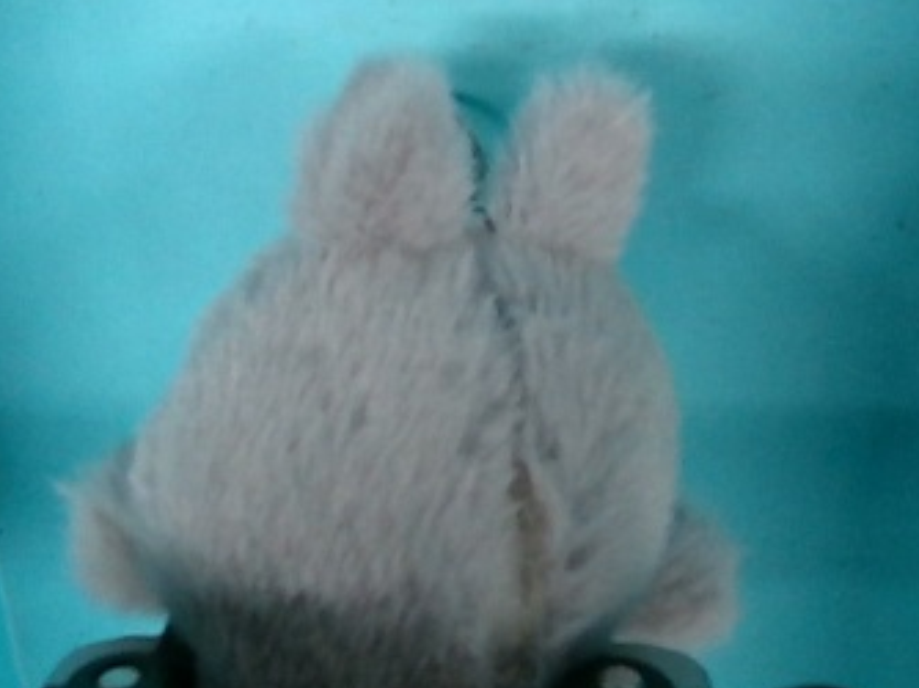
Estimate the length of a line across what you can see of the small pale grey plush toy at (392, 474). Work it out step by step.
Actual size ≈ 7.8 cm
Edge pixels: (72, 536), (675, 421)
Size in pixels = sqrt((675 - 72)^2 + (536 - 421)^2) = 614 px
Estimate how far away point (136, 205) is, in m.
0.191
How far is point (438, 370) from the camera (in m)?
0.122
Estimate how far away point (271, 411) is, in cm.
12.3
